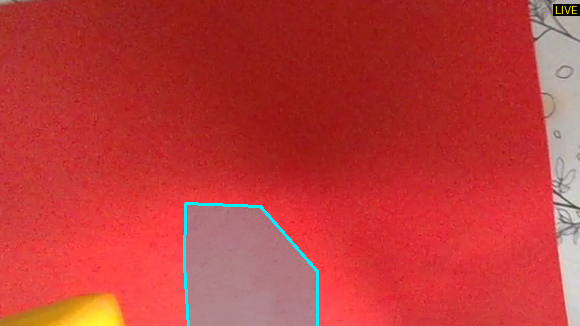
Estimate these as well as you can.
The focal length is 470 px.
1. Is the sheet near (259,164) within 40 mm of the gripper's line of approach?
Yes
